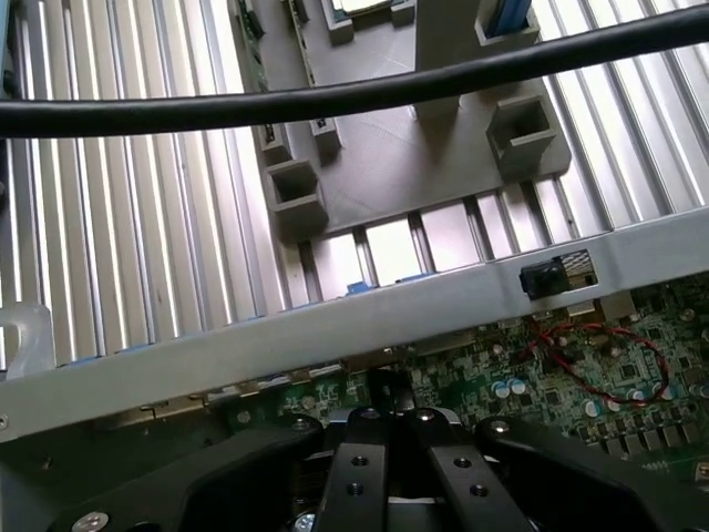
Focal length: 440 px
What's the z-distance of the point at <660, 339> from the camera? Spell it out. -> Two hundred forty-eight millimetres.
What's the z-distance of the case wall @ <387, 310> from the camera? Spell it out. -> One hundred twenty millimetres.
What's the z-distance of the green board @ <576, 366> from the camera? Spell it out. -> Two hundred fifty-one millimetres.
